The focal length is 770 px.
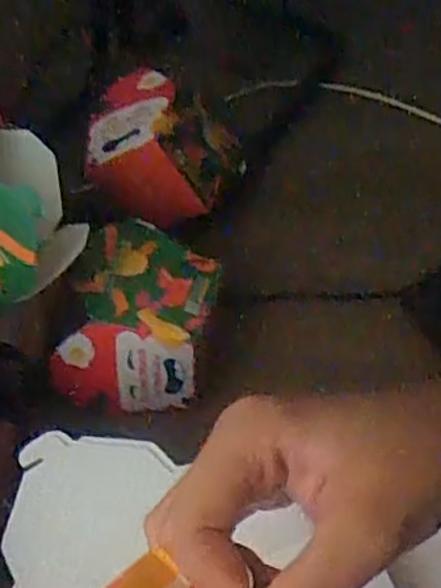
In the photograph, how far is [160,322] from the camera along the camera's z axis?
1.936ft

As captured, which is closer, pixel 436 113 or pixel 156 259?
pixel 156 259

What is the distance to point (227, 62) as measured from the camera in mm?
1077

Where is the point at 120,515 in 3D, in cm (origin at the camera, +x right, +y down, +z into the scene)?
(-5.7, 12.5, 43.9)

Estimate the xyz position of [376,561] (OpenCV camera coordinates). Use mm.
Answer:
(43, 74, 213)

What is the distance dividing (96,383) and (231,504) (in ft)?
1.374

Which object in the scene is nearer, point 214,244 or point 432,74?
point 214,244

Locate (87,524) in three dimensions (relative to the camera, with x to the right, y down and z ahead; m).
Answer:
(-0.075, 0.130, 0.439)

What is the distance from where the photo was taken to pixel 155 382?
0.620 metres

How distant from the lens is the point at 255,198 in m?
0.764

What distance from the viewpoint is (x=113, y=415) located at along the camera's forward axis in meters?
0.643

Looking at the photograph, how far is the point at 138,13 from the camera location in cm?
102.4

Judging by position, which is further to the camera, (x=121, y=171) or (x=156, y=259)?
(x=121, y=171)

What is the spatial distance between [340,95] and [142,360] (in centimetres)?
47.5

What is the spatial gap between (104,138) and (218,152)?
4.28 inches

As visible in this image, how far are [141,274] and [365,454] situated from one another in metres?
0.404

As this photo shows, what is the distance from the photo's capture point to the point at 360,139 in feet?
2.969

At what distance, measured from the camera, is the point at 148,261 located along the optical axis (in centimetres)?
62.0

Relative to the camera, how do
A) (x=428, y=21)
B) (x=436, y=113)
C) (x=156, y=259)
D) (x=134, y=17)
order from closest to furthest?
(x=156, y=259) → (x=428, y=21) → (x=436, y=113) → (x=134, y=17)

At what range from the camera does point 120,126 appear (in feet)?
2.389

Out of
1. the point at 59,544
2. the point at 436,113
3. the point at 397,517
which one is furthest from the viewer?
the point at 436,113

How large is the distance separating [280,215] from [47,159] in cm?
27.3

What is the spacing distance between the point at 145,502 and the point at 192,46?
0.781 m
